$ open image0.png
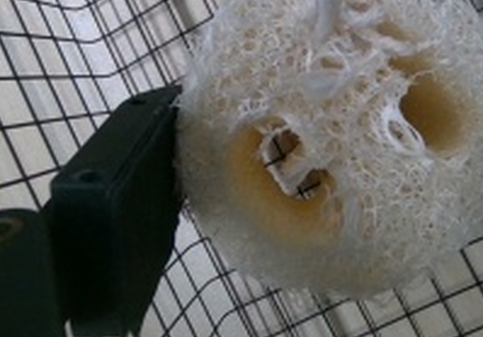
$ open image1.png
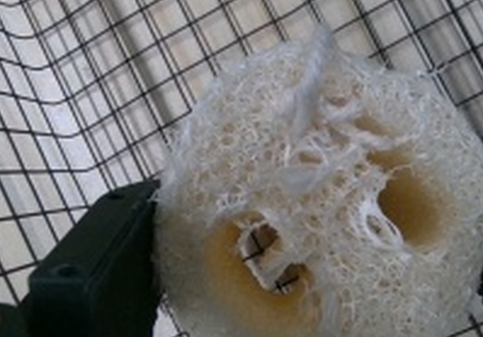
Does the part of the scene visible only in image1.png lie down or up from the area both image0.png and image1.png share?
Up
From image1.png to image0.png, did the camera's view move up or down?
Down
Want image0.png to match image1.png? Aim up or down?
Up
